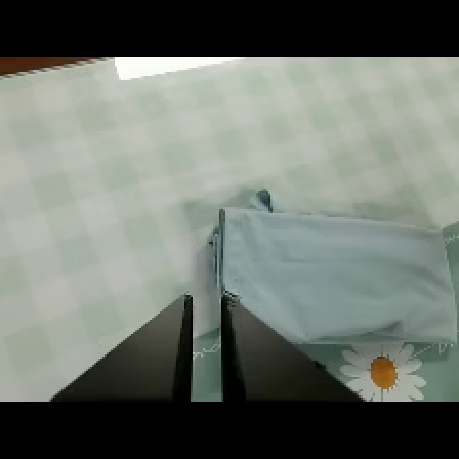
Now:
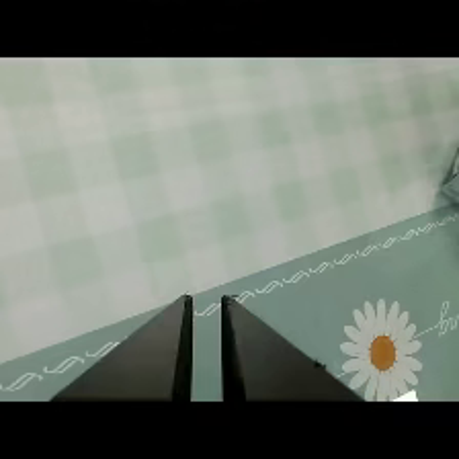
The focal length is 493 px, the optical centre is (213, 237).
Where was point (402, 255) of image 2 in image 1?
[389, 284]
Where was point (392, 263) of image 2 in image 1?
[380, 292]
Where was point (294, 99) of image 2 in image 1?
[270, 167]
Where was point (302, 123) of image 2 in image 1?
[280, 185]
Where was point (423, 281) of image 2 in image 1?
[414, 305]
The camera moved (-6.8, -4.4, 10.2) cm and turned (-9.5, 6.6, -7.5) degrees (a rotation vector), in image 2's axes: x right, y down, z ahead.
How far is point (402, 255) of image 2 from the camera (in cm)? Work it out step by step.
In image 1: (389, 284)
Lens distortion: small
Without the rotation = (389, 284) rotated by (9.5, -6.6, 7.5) degrees = (325, 220)
Parallax in x = 325 − 402 = -77 px
Pixels from centre = 325 − 213 = 112 px
Depth = (focal length × move right − pixels from centre × move ahead) / parallax = (493 × (-6.8) − 112 × 10.2) / (-77) = (-3352.4 − 1142.4) / (-77) = -4494.8 / (-77) = 58.4 cm
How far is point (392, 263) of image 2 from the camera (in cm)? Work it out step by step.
In image 1: (380, 292)
Lens distortion: small
Without the rotation = (380, 292) rotated by (9.5, -6.6, 7.5) degrees = (315, 227)
Parallax in x = 315 − 392 = -77 px
Pixels from centre = 315 − 213 = 102 px
Depth = (focal length × move right − pixels from centre × move ahead) / parallax = (493 × (-6.8) − 102 × 10.2) / (-77) = (-3352.4 − 1040.4) / (-77) = -4392.8 / (-77) = 57.0 cm
